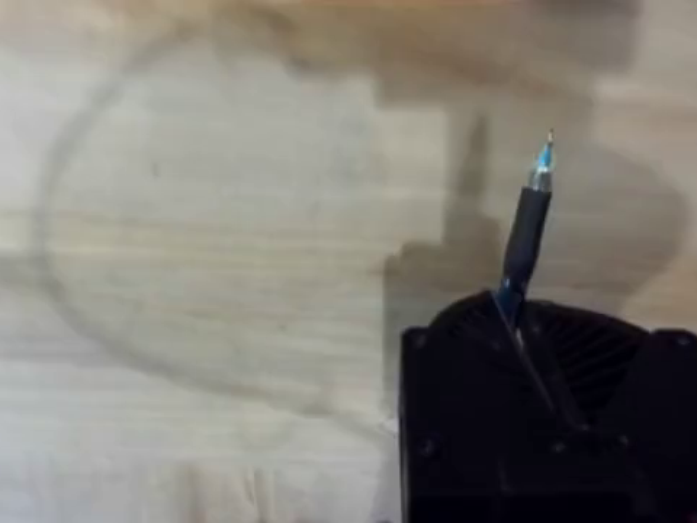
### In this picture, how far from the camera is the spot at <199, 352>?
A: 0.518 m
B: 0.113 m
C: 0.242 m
C

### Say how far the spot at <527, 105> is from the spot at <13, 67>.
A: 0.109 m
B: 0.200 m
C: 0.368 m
B

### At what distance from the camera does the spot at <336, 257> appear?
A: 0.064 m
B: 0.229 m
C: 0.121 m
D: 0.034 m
B

